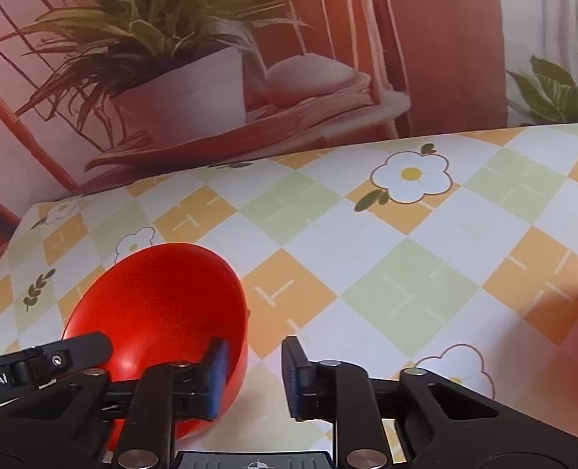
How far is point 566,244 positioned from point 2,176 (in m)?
0.594

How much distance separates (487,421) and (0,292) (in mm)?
458

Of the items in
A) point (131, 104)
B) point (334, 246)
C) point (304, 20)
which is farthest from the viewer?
point (131, 104)

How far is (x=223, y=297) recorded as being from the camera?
19.8 centimetres

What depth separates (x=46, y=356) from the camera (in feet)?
0.531

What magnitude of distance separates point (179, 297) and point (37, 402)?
0.521ft

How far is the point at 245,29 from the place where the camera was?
32.5cm

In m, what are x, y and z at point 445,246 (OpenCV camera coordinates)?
(0.094, 0.006, 0.221)

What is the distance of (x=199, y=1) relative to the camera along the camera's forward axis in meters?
0.295

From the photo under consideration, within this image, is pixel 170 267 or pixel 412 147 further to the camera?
pixel 412 147

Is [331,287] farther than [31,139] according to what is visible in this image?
No

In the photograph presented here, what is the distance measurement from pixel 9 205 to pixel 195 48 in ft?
1.197

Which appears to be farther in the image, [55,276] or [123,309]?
[55,276]

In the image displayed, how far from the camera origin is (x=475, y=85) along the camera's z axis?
362 millimetres

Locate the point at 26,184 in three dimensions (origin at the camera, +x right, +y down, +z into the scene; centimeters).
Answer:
(-35.1, -7.2, 43.6)

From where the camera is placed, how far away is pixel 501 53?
32.9 centimetres

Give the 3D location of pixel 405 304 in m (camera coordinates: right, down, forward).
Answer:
(0.065, 0.038, 0.207)

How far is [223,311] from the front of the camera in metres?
0.204

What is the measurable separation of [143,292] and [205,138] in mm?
232

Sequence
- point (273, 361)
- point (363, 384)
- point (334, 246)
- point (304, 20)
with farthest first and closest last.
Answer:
point (304, 20), point (334, 246), point (273, 361), point (363, 384)

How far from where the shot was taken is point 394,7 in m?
0.308

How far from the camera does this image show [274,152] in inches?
16.32

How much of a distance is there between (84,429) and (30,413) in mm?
16
